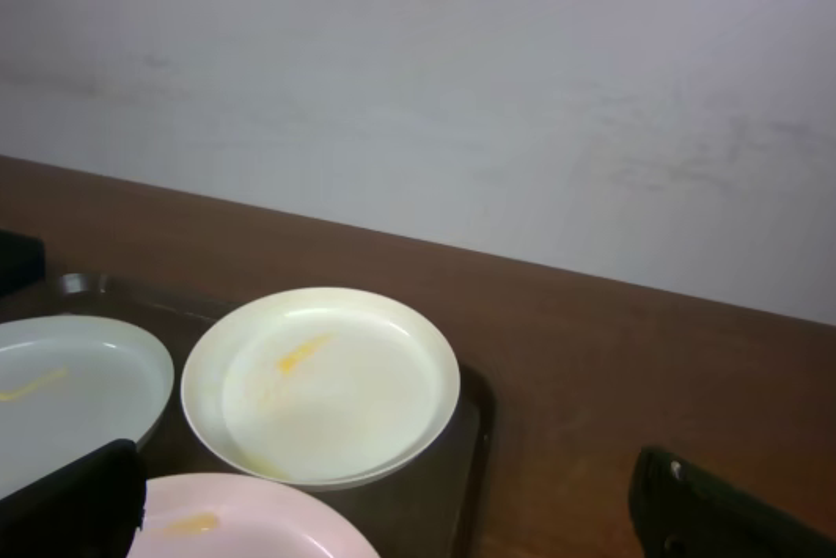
Input: Quick one: lateral offset from the jaws to the tray at pixel <412, 511>?
Output: Right 1.5 cm
Input: How far ahead of the fingertips, along the gripper's axis, is the tray at pixel <412, 511>?
Output: 14.0 cm
Input: in the cam frame, jaws up or down toward the tray at pixel <412, 511>
Output: Down
